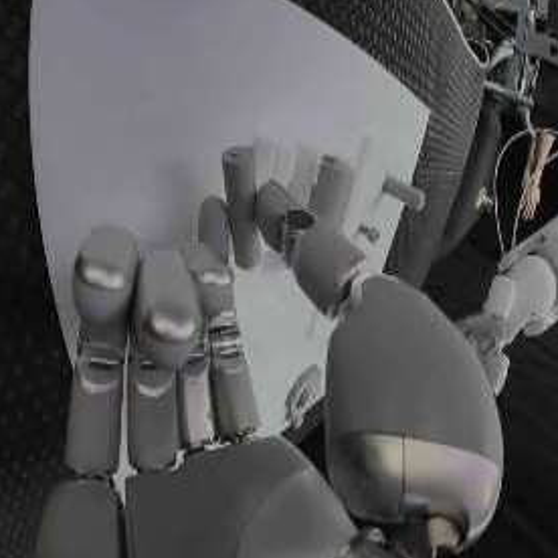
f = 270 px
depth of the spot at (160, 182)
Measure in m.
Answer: 0.120 m
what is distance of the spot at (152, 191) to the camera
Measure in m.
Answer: 0.119 m
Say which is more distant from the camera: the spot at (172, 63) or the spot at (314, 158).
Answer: the spot at (314, 158)
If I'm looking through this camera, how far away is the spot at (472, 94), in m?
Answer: 0.447 m
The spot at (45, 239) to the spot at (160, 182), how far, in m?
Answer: 0.058 m
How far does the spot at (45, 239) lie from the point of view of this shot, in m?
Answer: 0.090 m
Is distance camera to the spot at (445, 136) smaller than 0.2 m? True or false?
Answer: false
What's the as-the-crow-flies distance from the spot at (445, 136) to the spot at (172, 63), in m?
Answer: 0.469 m
